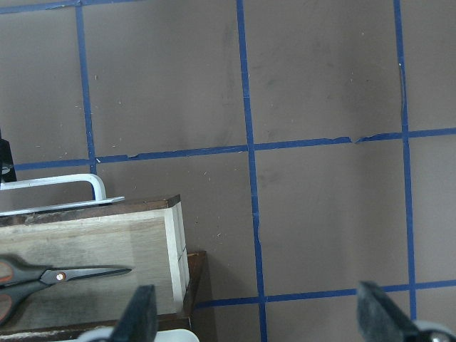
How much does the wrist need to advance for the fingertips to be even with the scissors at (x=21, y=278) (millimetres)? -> 201 millimetres
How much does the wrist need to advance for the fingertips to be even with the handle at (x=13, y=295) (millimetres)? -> 195 millimetres
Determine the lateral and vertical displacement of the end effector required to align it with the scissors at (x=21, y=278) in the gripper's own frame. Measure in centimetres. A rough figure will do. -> Left: 25 centimetres and down: 8 centimetres
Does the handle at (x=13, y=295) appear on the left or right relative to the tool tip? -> Left
